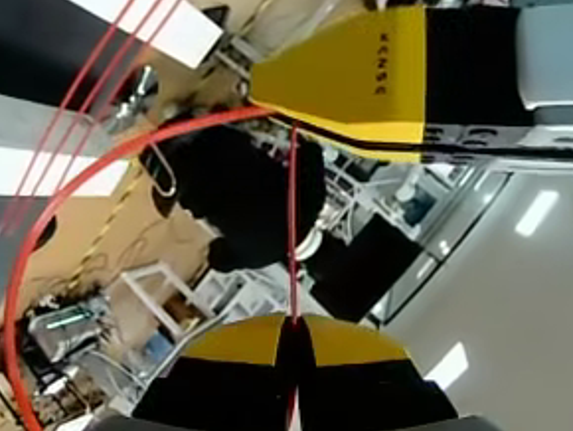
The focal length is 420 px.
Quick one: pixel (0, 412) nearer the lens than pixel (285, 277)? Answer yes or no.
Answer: Yes.
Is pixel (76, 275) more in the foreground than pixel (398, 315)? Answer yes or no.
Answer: Yes.
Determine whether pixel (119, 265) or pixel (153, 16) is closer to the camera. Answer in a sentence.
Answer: Between pixel (119, 265) and pixel (153, 16), the one more in the foreground is pixel (153, 16).
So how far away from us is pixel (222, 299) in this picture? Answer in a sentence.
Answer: Looking through the camera, pixel (222, 299) is about 4.84 metres away.
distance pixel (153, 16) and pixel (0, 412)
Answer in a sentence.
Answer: The distance from pixel (153, 16) to pixel (0, 412) is 4.14 metres.
